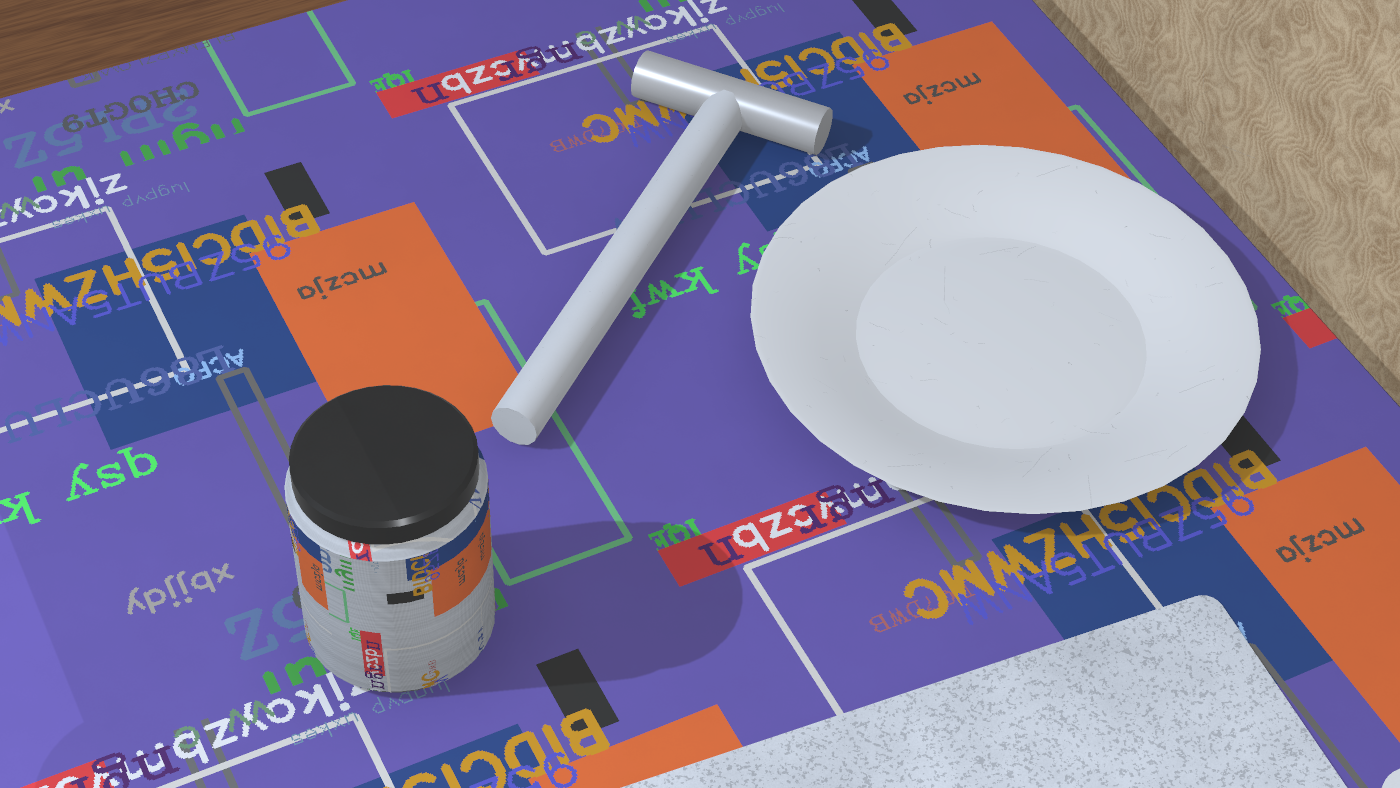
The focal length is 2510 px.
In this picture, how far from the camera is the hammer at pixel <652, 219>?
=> It's 1306 mm away.
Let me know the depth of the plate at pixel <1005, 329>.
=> Depth: 1288 mm.
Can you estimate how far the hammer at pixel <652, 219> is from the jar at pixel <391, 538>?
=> Estimated: 316 mm.
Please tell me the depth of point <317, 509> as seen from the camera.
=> Point <317, 509> sits about 1049 mm away.
